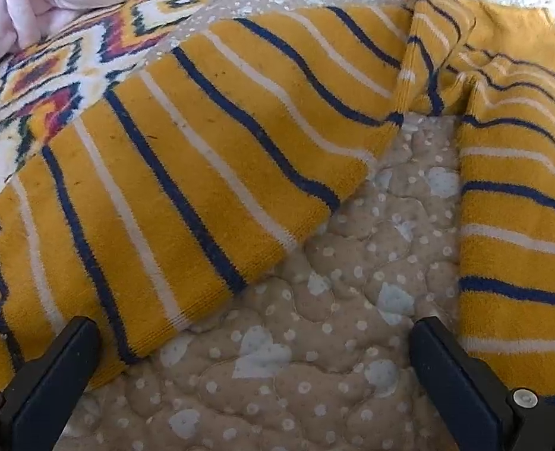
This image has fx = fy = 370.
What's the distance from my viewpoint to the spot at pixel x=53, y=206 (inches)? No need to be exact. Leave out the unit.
5
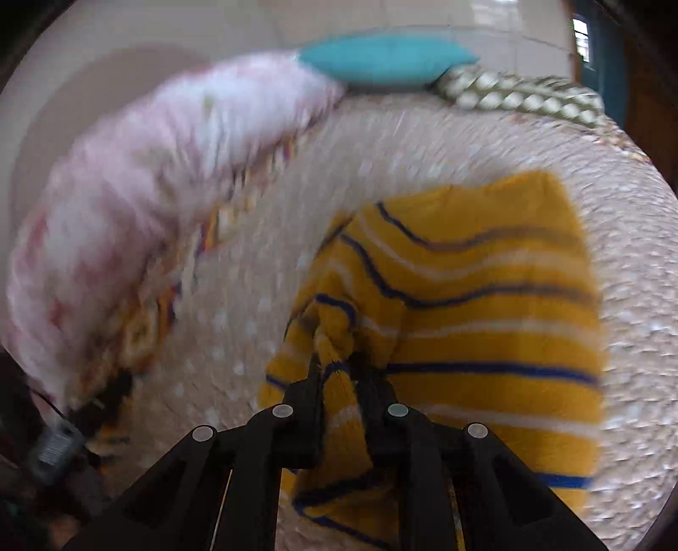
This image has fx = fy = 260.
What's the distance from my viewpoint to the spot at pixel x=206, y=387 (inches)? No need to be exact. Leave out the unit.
7
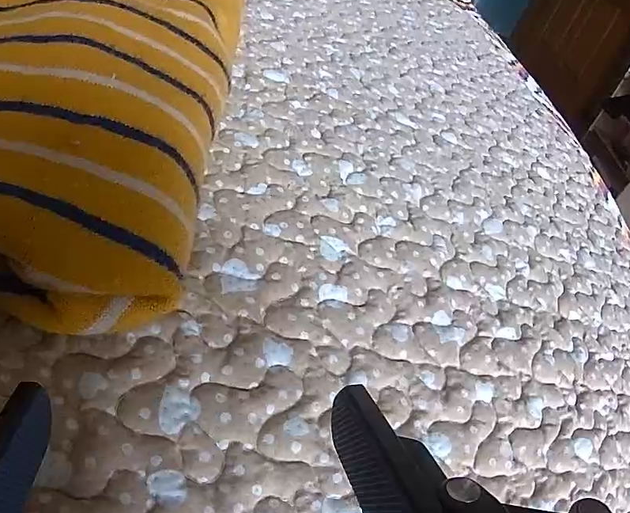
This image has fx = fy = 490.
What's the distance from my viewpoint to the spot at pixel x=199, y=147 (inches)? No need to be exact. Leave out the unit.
7
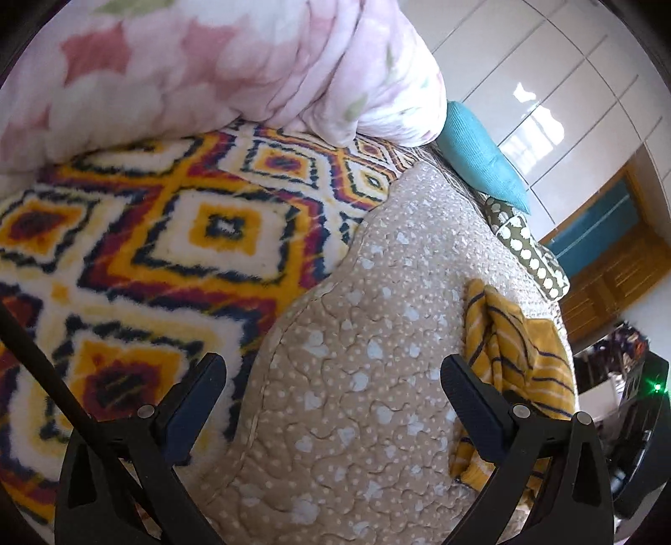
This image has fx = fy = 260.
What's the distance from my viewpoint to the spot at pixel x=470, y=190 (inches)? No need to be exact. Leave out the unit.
32
